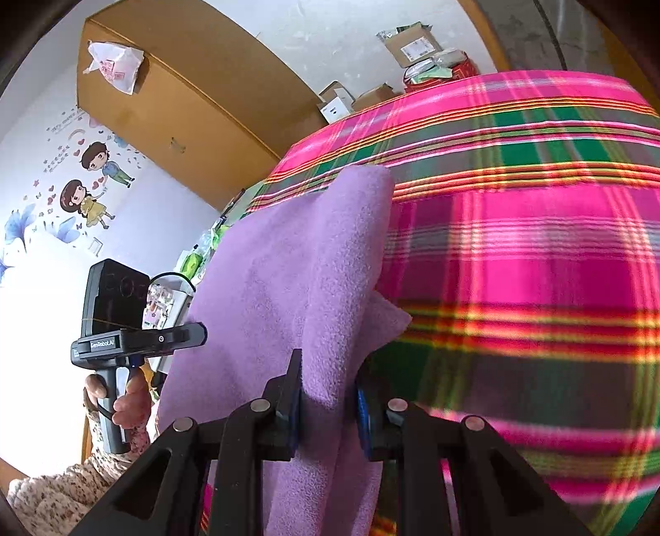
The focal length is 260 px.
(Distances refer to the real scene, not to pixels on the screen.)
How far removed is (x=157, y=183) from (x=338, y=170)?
155.1 centimetres

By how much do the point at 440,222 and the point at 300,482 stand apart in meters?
0.195

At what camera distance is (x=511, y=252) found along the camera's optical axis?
0.451 ft

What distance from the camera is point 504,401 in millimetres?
97

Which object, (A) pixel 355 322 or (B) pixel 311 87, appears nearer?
(A) pixel 355 322

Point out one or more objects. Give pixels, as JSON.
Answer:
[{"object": "floral sleeve", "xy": [60, 488]}, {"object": "boxes", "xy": [414, 43]}]

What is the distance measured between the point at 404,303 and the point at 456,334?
46 millimetres

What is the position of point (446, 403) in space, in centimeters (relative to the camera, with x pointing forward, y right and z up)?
(11.8, 6.6, -7.5)

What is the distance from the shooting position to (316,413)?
0.082m

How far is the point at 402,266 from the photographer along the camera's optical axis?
19.3 centimetres

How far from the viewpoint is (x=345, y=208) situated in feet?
0.419

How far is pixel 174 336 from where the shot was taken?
0.158 m

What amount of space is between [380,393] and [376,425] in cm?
1.6

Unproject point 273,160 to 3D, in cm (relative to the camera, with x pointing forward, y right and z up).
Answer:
(105.0, -25.0, 48.3)

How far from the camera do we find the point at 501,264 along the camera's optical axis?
0.456 feet

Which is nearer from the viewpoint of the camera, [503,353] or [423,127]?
[503,353]

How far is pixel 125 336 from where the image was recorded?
0.133 m

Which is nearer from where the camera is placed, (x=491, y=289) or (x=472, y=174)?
(x=491, y=289)
